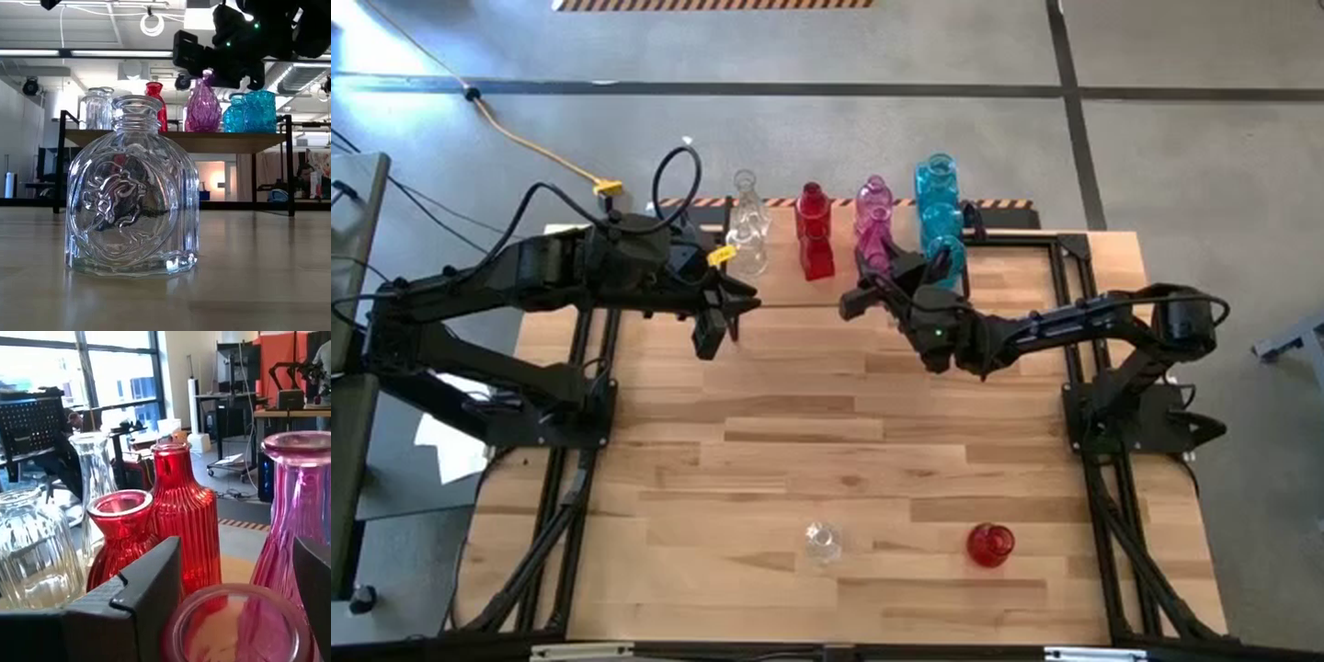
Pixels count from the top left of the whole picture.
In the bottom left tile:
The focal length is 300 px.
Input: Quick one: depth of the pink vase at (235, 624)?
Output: about 0.08 m
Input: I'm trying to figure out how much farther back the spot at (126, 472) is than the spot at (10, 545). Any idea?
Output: about 3.16 m
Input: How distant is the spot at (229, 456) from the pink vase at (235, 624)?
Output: about 3.84 m
